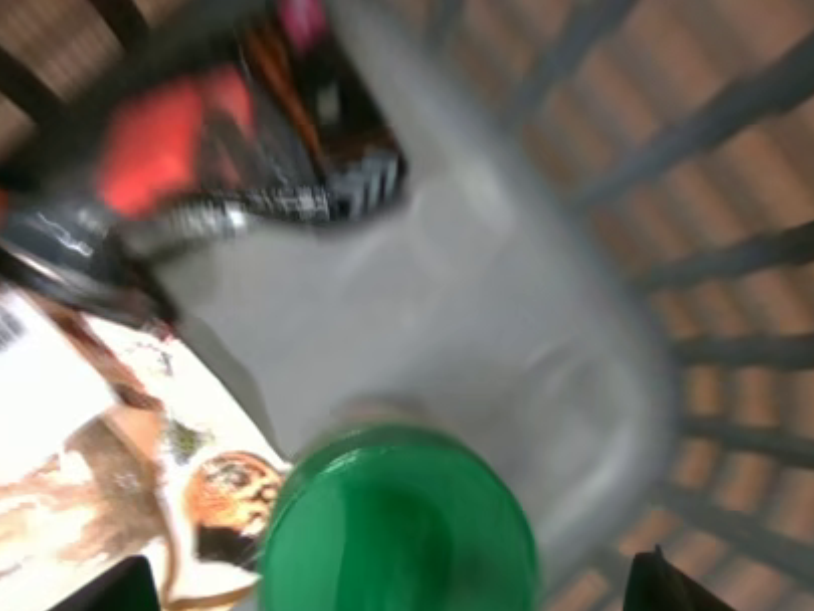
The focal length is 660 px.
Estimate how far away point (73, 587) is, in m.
0.20
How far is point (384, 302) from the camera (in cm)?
23.0
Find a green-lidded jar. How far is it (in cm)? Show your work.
Pixel: (400, 581)
Edge pixels: (260, 569), (537, 569)
Size in the image = 537 - 260 = 277 px
Physical size ≈ 6.1 cm
Depth = focal length × physical size / size in the image = 660 × 6.1 / 277 = 14.5 cm
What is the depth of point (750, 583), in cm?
17.4
